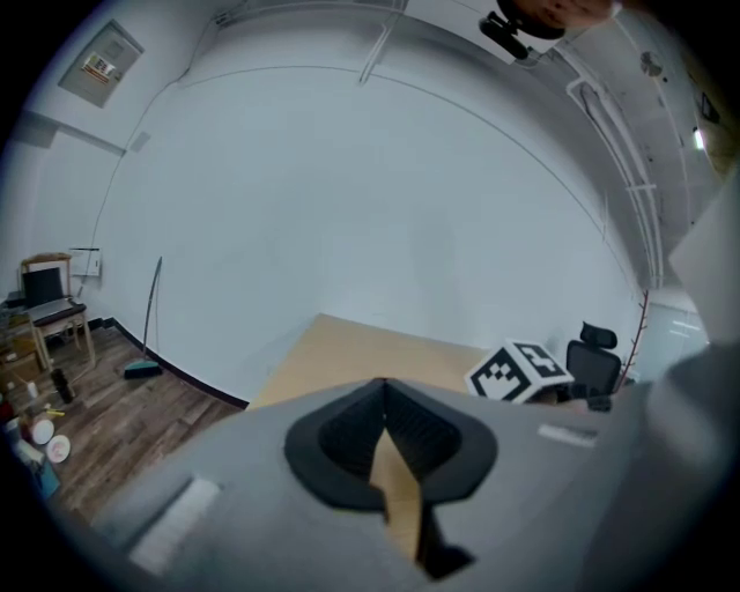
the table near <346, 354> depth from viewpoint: 0.459 metres
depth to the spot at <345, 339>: 0.552 metres
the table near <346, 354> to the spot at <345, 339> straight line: 0.097 metres
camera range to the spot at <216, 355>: 0.701 metres
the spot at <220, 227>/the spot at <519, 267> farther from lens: The spot at <519, 267>
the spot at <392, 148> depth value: 0.657 metres
